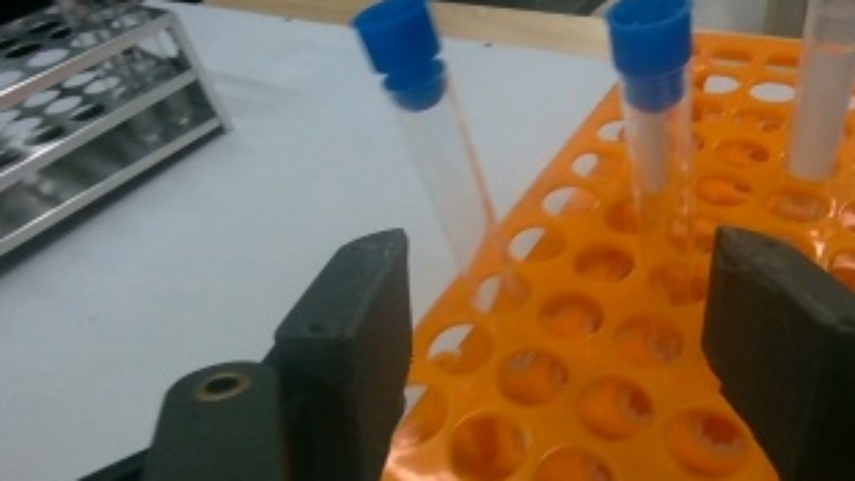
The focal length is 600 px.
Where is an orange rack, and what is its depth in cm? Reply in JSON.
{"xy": [578, 474], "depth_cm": 13.3}
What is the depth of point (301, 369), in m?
0.07
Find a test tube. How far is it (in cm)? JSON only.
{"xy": [842, 34], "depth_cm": 16.0}
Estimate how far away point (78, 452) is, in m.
0.21
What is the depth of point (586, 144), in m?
0.22
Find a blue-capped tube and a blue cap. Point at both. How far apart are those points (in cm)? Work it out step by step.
Blue-capped tube: at (647, 17), depth ≈ 11.7 cm
Blue cap: at (394, 26), depth ≈ 11.8 cm
Difference across the image ≈ 5.0 cm
Depth difference = 11.8 - 11.7 = 0.1 cm
Distance = √(difference across the image² + depth difference²) = √(5.0² + 0.1²) = 5.0 cm
